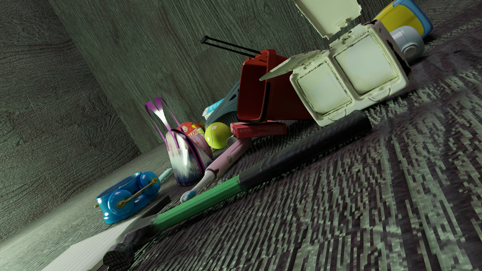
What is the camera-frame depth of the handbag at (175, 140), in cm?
65.8
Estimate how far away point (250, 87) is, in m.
0.523
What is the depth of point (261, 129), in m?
0.651
